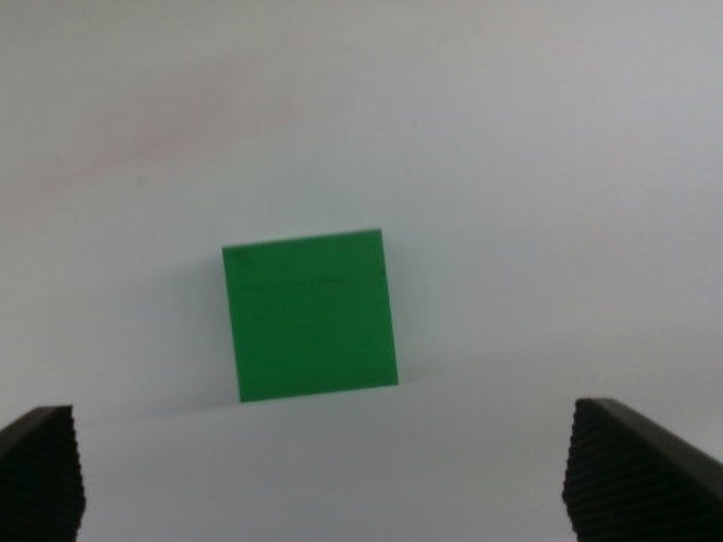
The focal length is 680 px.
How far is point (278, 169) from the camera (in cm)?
26.4
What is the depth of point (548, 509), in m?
0.26
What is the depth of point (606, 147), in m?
0.26
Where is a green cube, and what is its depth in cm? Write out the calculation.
Position in the image: (305, 283)
Endpoints: (232, 324), (388, 306)
Span in the image = sqrt((388 - 232)**2 + (324 - 306)**2) = 157 px
Real span ~ 5.0 cm
Depth = focal length * real span / span in the image = 680 * 5.0 / 157 = 21.7 cm
